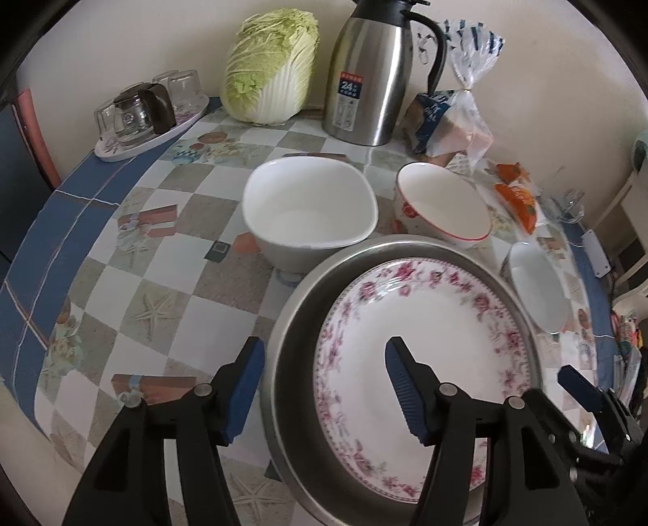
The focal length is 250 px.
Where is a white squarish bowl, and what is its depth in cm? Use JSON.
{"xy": [308, 211], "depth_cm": 26.7}
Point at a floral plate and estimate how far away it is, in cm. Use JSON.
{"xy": [425, 324], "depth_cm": 18.9}
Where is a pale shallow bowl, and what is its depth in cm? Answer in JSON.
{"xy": [535, 291], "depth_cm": 22.8}
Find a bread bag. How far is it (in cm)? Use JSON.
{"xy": [454, 121], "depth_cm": 26.8}
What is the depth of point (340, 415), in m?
0.133
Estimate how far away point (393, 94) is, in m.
0.290
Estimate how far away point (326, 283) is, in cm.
16.4
